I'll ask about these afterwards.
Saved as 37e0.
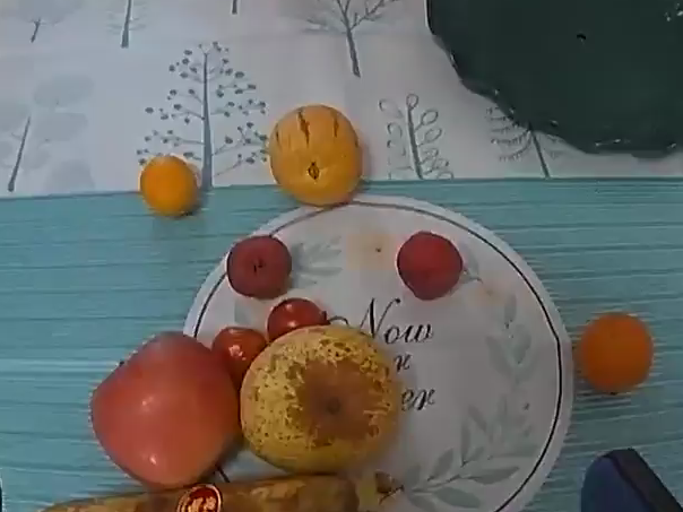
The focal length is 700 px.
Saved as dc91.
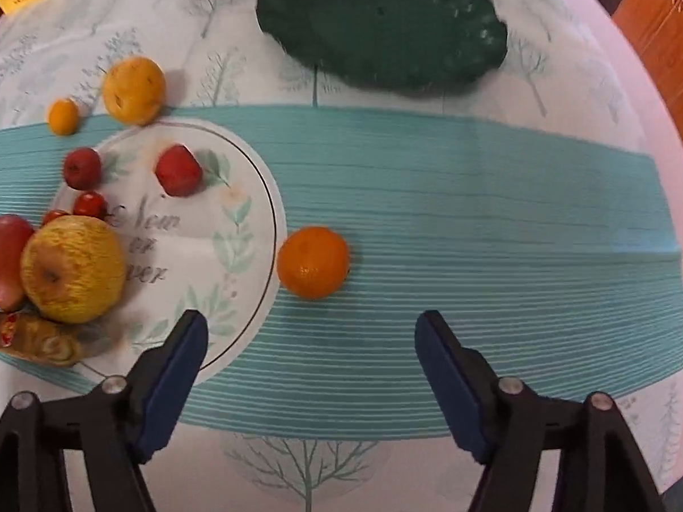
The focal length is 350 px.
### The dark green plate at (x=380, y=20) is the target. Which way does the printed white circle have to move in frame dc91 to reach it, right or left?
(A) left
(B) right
B

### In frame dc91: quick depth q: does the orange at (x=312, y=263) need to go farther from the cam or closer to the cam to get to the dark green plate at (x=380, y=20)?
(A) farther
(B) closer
A

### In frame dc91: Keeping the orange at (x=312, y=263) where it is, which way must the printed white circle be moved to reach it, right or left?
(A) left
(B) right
B

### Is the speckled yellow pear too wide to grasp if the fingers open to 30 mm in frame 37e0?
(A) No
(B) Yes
B

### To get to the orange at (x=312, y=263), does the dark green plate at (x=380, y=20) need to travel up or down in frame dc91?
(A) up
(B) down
B

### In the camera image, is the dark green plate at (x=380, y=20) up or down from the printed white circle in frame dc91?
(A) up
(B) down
A

